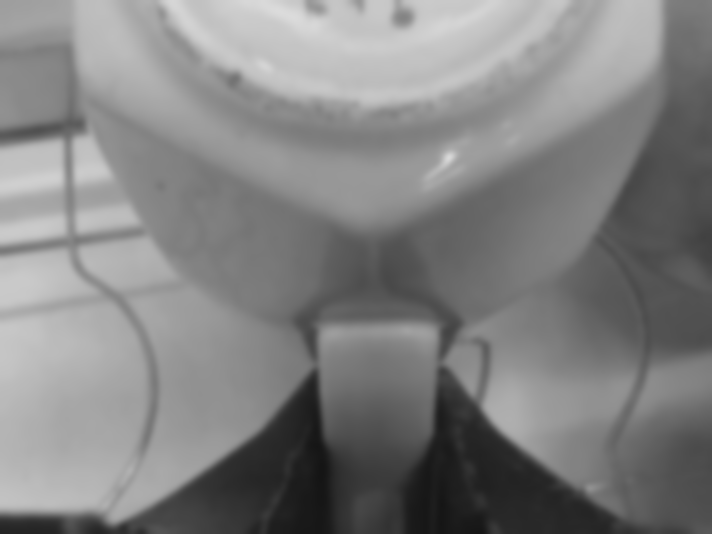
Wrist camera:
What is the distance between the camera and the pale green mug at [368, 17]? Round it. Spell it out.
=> nine centimetres
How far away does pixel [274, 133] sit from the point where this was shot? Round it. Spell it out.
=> nine centimetres
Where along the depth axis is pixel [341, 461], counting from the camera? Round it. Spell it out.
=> eleven centimetres
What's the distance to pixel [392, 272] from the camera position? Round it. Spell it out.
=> ten centimetres
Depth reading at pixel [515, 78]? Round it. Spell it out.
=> nine centimetres
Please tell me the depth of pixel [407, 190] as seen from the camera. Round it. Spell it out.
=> nine centimetres
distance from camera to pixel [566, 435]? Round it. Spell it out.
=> twenty-two centimetres
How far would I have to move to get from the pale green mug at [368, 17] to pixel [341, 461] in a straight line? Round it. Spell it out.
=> six centimetres
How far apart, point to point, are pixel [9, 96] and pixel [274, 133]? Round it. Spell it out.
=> fifteen centimetres
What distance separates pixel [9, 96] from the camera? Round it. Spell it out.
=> twenty-one centimetres
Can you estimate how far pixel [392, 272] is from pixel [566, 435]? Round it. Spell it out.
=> fourteen centimetres
